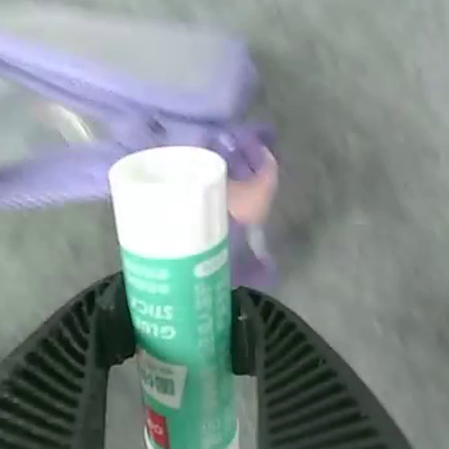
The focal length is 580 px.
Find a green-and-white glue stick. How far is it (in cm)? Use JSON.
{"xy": [172, 294], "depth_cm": 11.3}
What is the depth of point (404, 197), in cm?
30.6
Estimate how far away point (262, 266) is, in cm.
30.1
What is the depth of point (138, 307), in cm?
11.8
